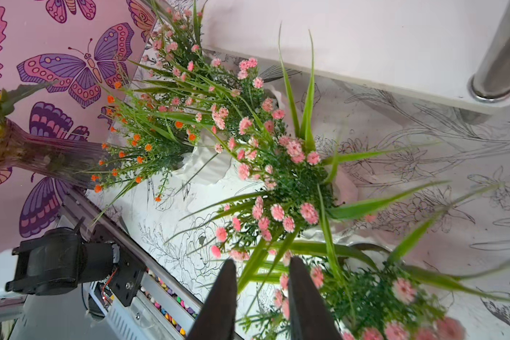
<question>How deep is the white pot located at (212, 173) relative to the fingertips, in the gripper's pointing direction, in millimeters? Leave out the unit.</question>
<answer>260</answer>
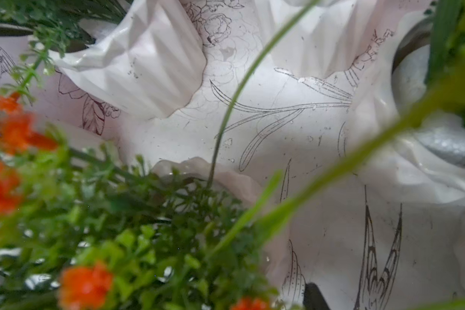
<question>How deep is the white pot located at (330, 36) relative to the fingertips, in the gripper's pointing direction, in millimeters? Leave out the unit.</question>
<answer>106</answer>
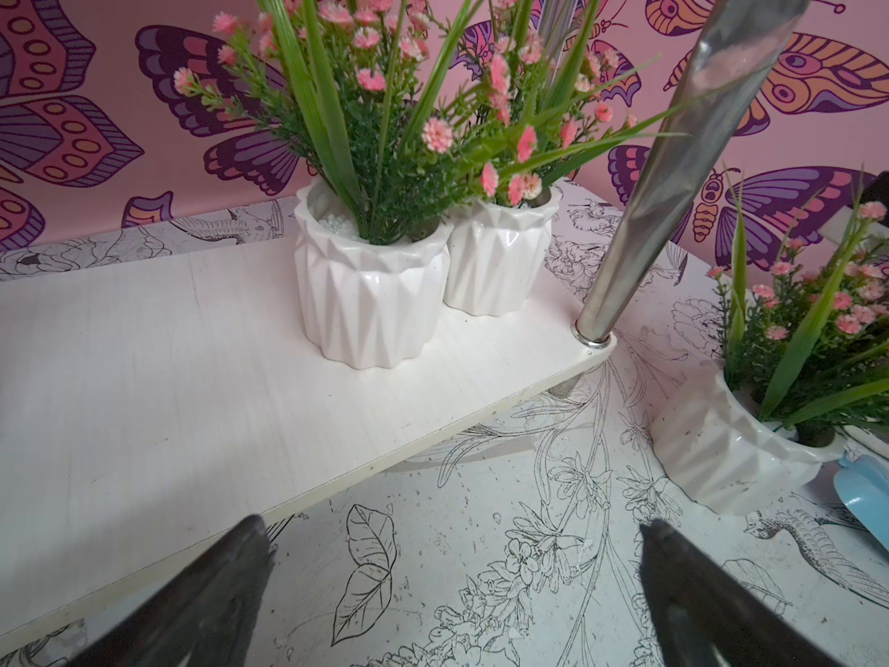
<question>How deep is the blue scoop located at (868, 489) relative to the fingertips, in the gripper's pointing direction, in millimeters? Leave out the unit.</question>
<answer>140</answer>
